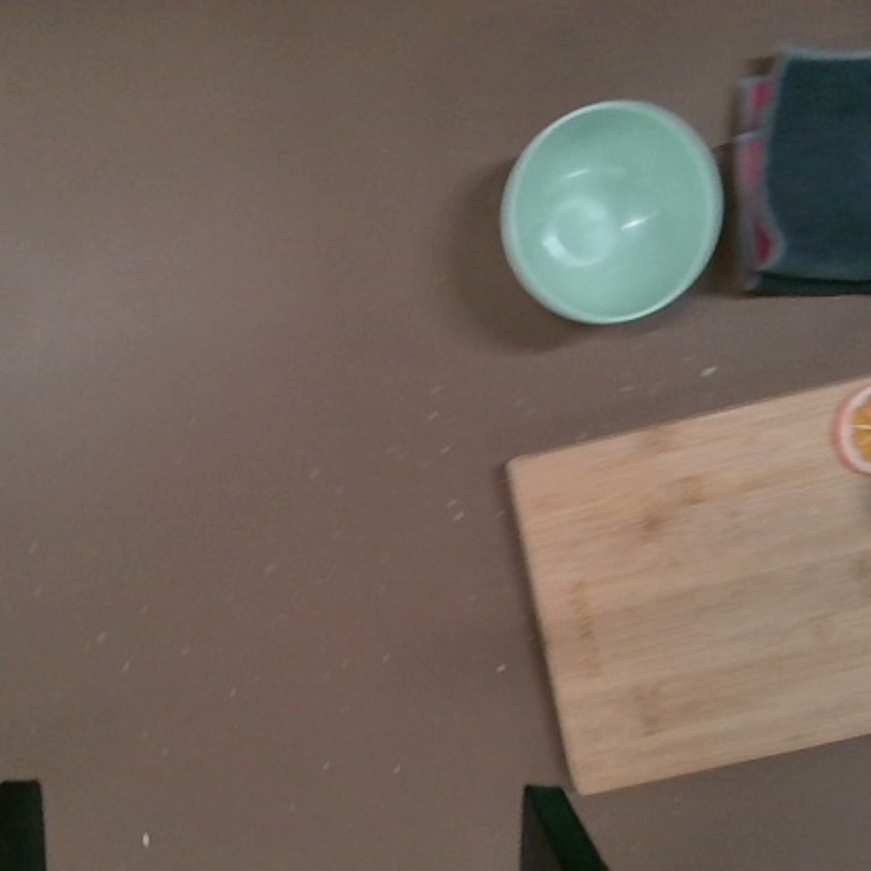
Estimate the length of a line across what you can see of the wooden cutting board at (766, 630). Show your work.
True span ~ 23.5 cm
Edge pixels: (719, 415), (792, 750)
Apparent span = sqrt((792 - 719)**2 + (750 - 415)**2) = 343 px
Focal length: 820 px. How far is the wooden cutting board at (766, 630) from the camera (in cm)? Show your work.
Depth = focal length * true span / apparent span = 820 * 23.5 / 343 = 56.2 cm
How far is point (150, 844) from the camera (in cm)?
58.8
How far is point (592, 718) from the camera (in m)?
0.548
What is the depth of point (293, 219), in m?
0.515
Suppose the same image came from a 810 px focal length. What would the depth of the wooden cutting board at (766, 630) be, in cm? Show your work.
Depth = focal length * true span / apparent span = 810 * 23.5 / 343 = 55.5 cm
